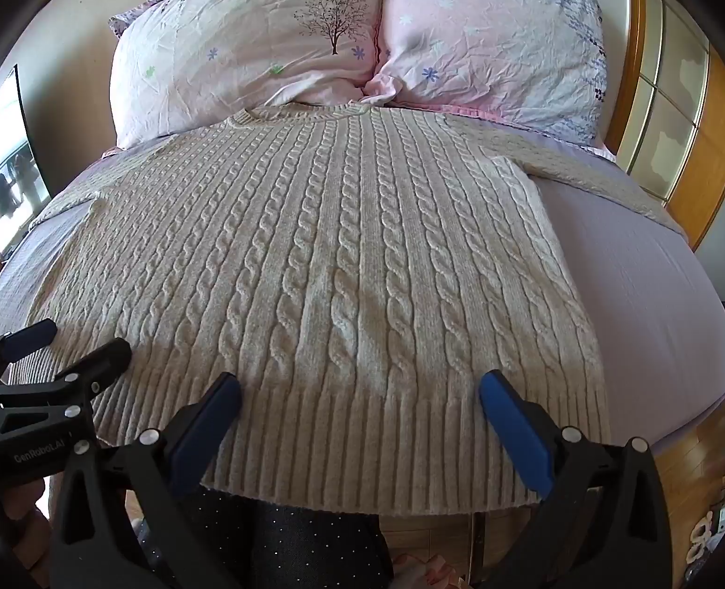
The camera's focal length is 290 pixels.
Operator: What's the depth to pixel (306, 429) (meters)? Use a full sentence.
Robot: The photo places pixel (306, 429) at a depth of 0.09 metres.
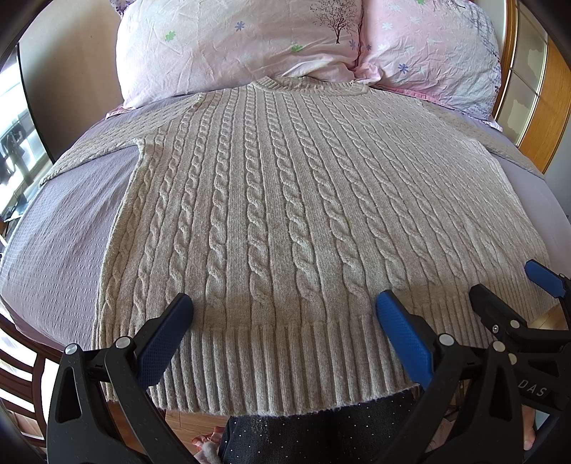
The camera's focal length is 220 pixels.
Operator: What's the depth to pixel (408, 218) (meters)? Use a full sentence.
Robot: The photo places pixel (408, 218) at a depth of 0.14 metres.
